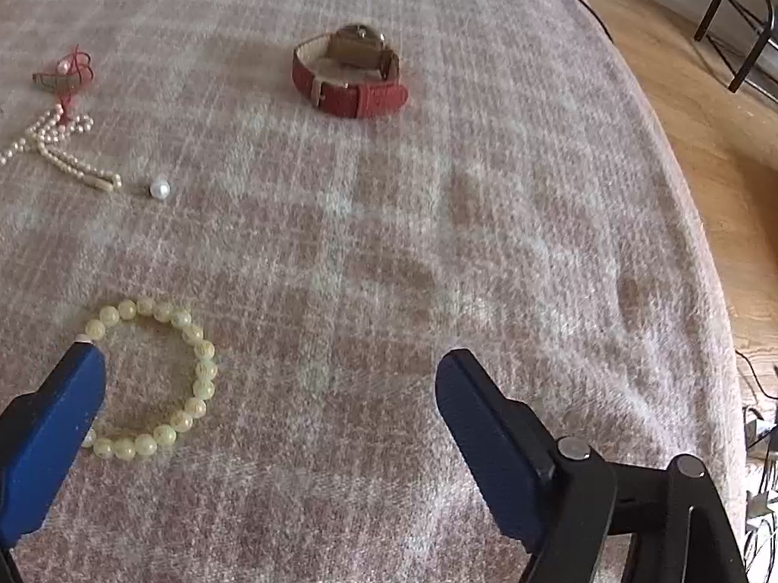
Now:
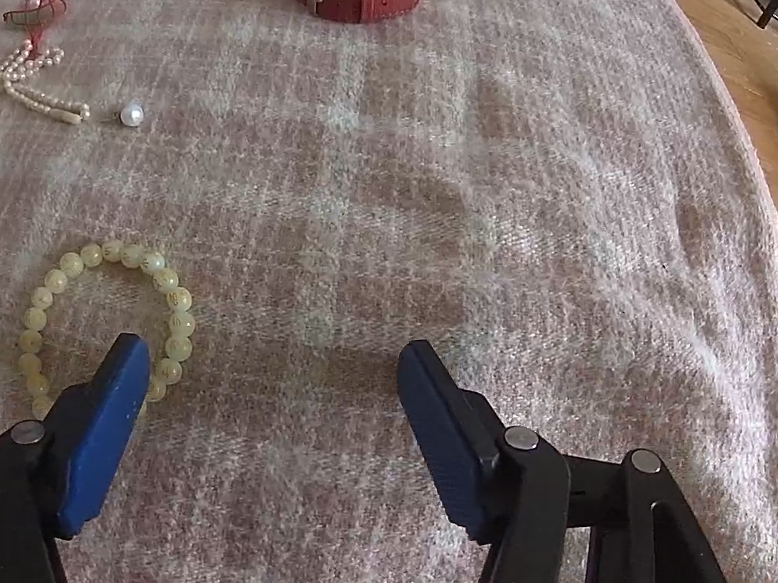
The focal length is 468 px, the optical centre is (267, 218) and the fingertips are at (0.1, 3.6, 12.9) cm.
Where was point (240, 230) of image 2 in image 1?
[254, 296]
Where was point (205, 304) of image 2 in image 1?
[224, 354]
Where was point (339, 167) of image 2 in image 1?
[335, 247]
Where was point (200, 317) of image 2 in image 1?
[220, 365]
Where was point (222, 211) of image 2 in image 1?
[239, 279]
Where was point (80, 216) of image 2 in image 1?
[115, 274]
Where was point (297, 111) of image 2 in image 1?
[301, 196]
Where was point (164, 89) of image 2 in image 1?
[187, 167]
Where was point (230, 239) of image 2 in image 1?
[245, 303]
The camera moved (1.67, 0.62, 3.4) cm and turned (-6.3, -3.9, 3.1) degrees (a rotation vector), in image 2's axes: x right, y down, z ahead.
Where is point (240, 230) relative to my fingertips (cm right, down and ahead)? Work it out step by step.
Same point in image 1: (254, 296)
Lens distortion: small
Without the rotation = (254, 296) rotated by (6.3, 3.9, -3.1) degrees = (289, 244)
Disparity in x = 289 - 240 = 49 px
Pixels from centre = 289 - 267 = 22 px
Depth = (focal length × move right - pixels from centre × move ahead) / disparity = (468 × 1.67 - 22 × 3.4) / 49 = (781.56 - 74.8) / 49 = 706.76 / 49 = 14.4 cm
Right of the camera = (x - centre x) × depth / focal length = (240 - 267) × 14.4 / 468 = -0.8 cm
Down from the camera = (y - centre y) × depth / focal length = (230 - 218) × 14.4 / 468 = 0.4 cm
Offset = (right, down, depth) - fingertips = (-0.8, 0.4, 14.4) - (0.1, 3.6, 12.9) = (-0.9, -3.2, 1.5) cm
Between the fingers? no
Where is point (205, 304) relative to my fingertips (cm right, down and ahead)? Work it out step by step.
Same point in image 1: (224, 354)
Lens distortion: small
Without the rotation = (224, 354) rotated by (6.3, 3.9, -3.1) degrees = (262, 301)
Disparity in x = 262 - 205 = 57 px
Pixels from centre = 262 - 267 = -5 px
Depth = (focal length × move right - pixels from centre × move ahead) / disparity = (468 × 1.67 - (-5) × 3.4) / 57 = (781.56 - (-17)) / 57 = 798.56 / 57 = 14.0 cm
Right of the camera = (x - centre x) × depth / focal length = (205 - 267) × 14.0 / 468 = -1.9 cm
Down from the camera = (y - centre y) × depth / focal length = (304 - 218) × 14.0 / 468 = 2.6 cm
Offset = (right, down, depth) - fingertips = (-1.9, 2.6, 14.0) - (0.1, 3.6, 12.9) = (-2.0, -1.0, 1.1) cm
Between the fingers? maybe
